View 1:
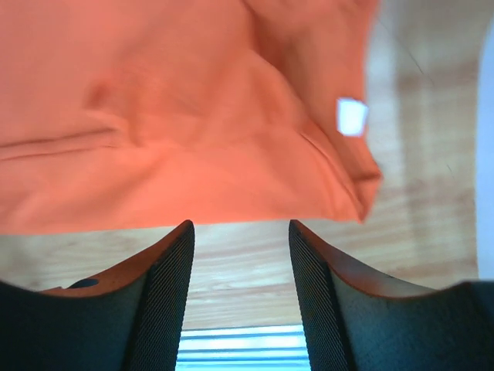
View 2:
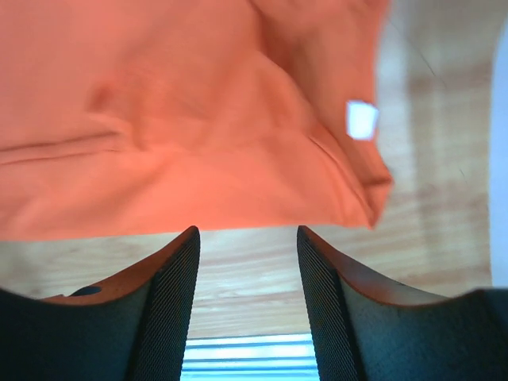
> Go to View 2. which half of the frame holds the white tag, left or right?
right
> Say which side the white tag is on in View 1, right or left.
right
